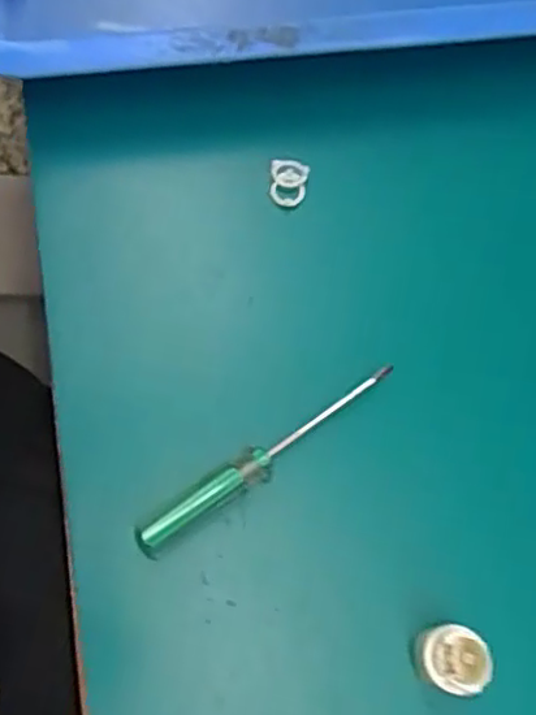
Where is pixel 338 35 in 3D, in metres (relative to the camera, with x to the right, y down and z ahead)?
(0.027, -0.136, 0.335)

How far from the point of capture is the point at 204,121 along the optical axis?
1.234 feet

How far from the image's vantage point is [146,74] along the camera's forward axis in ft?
1.184

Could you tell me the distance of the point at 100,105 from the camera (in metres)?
0.362

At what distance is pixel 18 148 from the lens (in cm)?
105.8

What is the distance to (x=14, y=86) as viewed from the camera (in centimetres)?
106.8

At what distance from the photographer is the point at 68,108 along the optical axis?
35.7cm

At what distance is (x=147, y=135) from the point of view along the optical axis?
0.376 meters

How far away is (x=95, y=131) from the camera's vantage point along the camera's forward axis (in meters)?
0.368

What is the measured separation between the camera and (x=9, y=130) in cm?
106.2

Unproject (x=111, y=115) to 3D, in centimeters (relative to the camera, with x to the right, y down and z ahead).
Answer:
(-7.7, -11.6, 36.6)
